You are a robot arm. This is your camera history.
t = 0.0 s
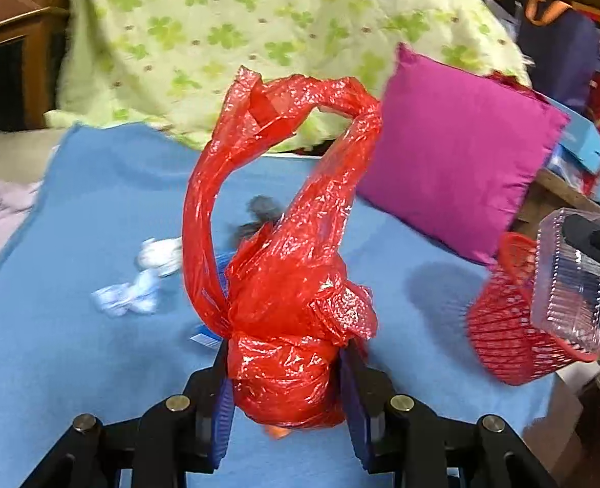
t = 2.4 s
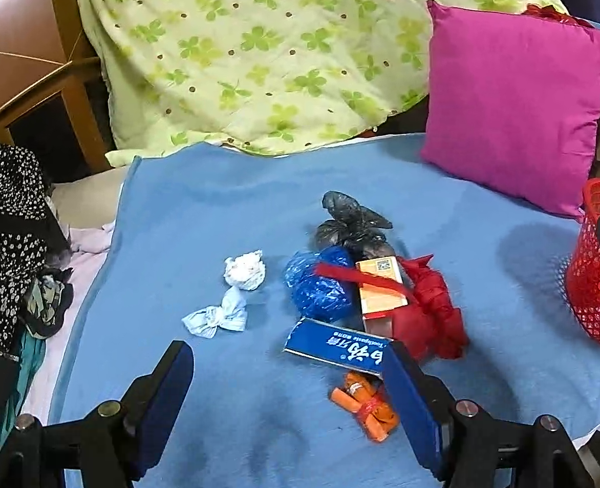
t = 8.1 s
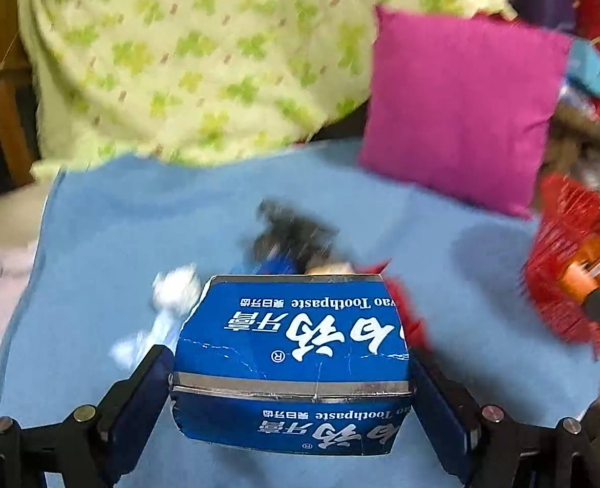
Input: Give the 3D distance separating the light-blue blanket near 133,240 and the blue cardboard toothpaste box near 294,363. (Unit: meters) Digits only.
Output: 0.459
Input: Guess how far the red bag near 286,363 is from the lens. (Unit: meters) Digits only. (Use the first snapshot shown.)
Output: 0.089
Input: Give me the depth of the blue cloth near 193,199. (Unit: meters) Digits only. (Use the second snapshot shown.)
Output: 0.618
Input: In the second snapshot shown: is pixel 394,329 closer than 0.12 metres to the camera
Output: Nope.
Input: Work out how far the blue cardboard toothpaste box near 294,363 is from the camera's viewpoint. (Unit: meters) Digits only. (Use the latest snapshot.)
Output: 0.106
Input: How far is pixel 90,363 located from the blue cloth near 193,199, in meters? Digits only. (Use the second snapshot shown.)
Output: 0.386
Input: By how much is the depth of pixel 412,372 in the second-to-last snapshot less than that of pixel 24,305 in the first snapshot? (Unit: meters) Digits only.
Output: 0.190
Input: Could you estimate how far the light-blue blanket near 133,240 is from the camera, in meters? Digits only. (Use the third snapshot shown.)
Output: 0.470
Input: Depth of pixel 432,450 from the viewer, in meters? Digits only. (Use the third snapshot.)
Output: 0.202
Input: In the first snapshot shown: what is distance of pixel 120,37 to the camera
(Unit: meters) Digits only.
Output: 0.653
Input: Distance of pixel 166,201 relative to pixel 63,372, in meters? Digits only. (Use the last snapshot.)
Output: 0.364
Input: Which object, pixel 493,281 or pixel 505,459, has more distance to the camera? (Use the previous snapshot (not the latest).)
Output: pixel 493,281
